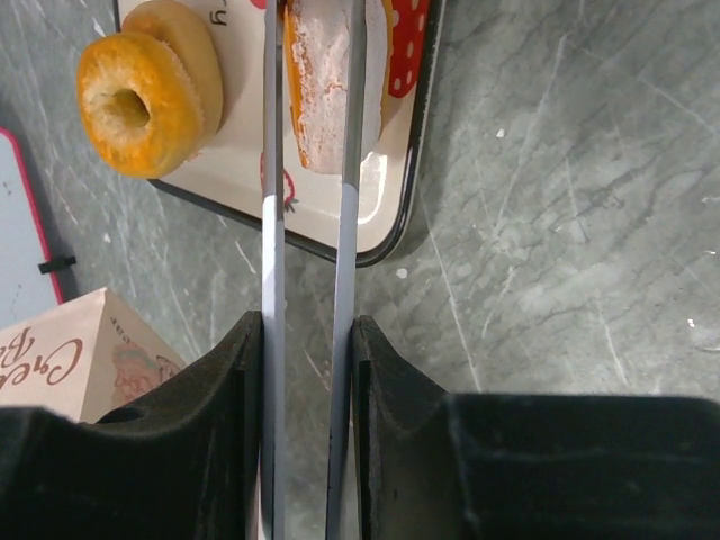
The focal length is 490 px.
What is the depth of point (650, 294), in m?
0.210
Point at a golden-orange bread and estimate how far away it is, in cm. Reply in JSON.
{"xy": [150, 92], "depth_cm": 27.0}
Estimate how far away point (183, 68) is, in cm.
27.8
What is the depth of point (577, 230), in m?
0.221
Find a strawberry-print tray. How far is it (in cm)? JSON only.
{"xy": [216, 180], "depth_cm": 36.2}
